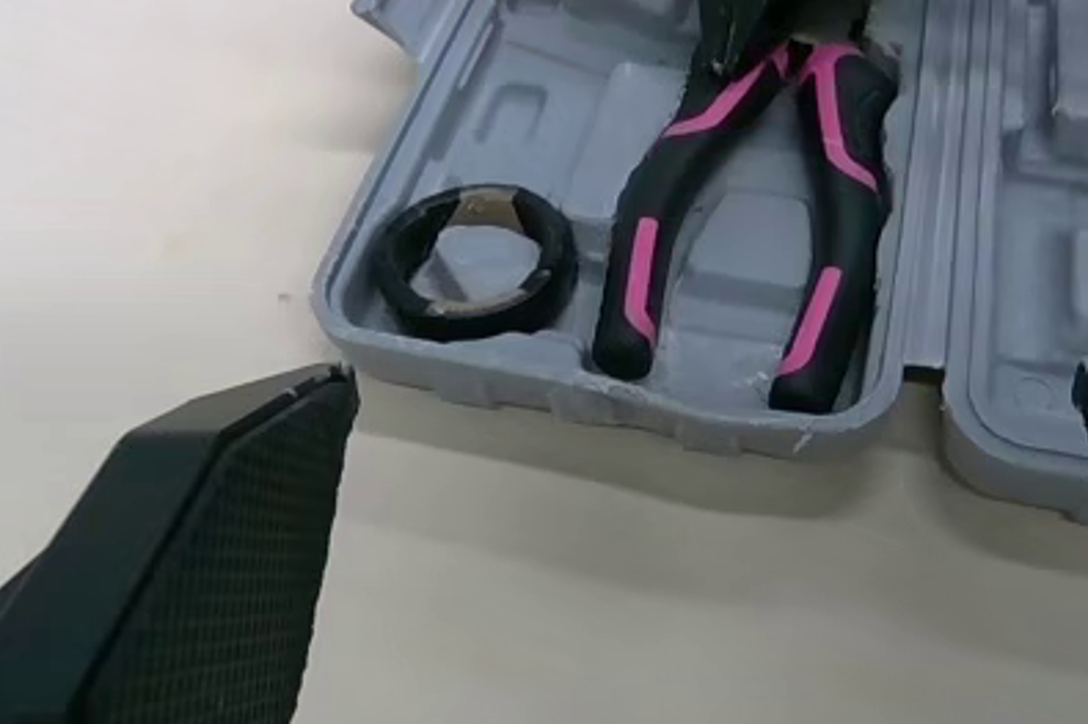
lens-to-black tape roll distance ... 9 inches.
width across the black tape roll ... 2 inches.
